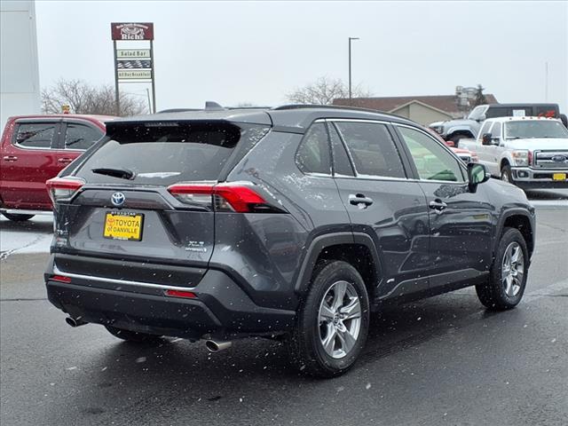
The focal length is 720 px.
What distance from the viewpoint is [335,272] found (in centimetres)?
457

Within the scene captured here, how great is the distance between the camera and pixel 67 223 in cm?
461

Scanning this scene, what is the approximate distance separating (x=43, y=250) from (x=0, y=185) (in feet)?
8.11

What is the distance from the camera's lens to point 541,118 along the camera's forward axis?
18078 millimetres

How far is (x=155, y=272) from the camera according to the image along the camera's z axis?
4133 millimetres

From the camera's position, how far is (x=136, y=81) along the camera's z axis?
33250 mm

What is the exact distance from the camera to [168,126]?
14.9 feet

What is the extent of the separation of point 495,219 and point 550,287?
171 cm

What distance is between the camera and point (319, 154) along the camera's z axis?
470cm

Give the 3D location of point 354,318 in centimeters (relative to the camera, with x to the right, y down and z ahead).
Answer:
(47, 70, 478)

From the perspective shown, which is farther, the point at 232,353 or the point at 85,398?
the point at 232,353

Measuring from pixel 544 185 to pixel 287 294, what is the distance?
44.2 feet

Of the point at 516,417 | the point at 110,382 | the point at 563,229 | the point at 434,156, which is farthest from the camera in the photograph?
the point at 563,229

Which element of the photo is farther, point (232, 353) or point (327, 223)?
point (232, 353)

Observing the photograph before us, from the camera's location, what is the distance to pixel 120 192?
4.30 meters

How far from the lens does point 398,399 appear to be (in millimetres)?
4281

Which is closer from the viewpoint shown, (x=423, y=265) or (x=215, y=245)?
(x=215, y=245)

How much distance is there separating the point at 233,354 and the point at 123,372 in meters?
0.82

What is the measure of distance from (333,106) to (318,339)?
176 centimetres

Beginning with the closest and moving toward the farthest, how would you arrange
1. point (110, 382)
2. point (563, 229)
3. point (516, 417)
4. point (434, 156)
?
point (516, 417)
point (110, 382)
point (434, 156)
point (563, 229)

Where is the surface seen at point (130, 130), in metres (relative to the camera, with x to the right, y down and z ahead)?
(-1.02, -0.55, 4.76)

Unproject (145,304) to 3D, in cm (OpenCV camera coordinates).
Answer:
(-81, 53, 416)

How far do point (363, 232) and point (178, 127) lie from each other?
1.39 m
